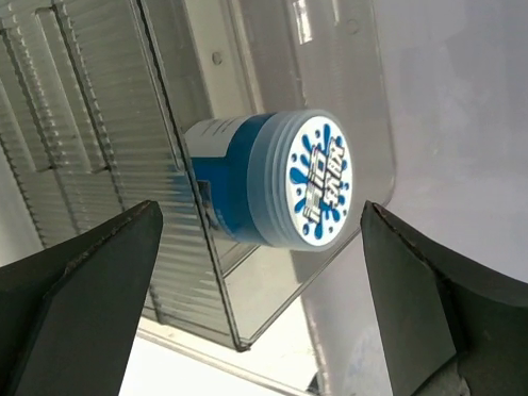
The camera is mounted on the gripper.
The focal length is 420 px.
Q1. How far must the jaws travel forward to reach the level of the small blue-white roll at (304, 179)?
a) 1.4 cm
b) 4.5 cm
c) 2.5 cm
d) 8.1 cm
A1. c

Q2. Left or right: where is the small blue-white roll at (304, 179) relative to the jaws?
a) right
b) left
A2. a

